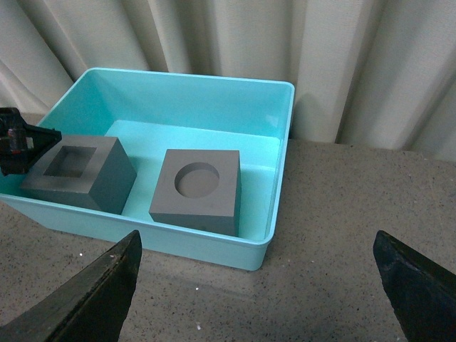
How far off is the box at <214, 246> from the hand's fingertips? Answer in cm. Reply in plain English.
roughly 18.6 centimetres

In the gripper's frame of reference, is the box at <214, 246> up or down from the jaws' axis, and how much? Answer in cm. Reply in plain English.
Go 13.1 centimetres down.

